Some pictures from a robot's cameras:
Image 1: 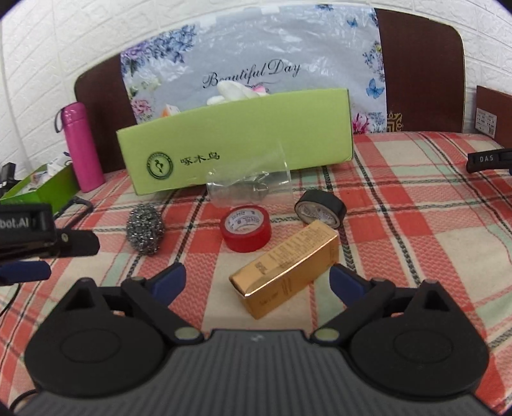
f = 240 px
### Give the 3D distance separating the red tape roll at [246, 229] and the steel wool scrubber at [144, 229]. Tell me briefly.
About 4.0 inches apart.

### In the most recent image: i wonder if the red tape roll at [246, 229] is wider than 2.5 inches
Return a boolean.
false

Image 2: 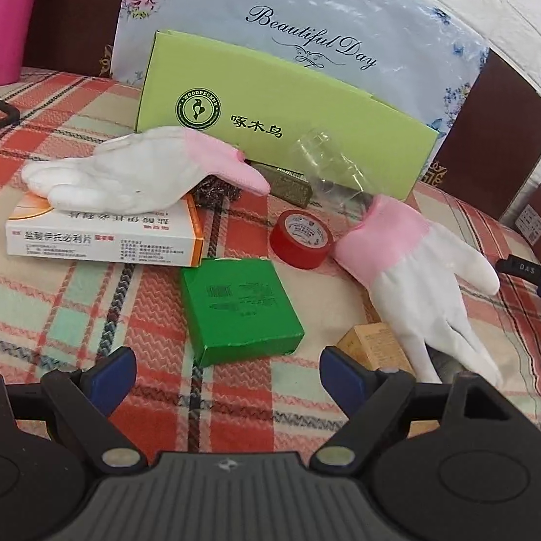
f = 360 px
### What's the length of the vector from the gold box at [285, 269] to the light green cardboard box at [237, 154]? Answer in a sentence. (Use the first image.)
The distance is about 6.1 inches.

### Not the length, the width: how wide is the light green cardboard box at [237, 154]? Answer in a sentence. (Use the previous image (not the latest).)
I'd put it at 3.3 inches.

